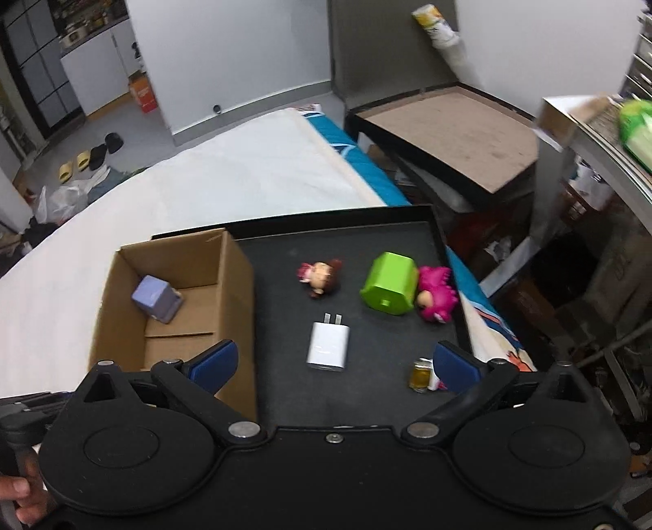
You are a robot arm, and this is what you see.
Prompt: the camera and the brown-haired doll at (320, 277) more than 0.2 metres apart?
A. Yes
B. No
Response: A

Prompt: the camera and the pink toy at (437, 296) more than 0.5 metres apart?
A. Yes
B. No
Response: B

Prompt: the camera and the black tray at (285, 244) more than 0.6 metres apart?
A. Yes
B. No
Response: B

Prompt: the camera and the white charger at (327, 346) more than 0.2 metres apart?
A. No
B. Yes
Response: B

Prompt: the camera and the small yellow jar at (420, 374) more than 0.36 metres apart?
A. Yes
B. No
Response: B

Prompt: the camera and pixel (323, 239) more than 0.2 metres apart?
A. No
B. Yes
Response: B

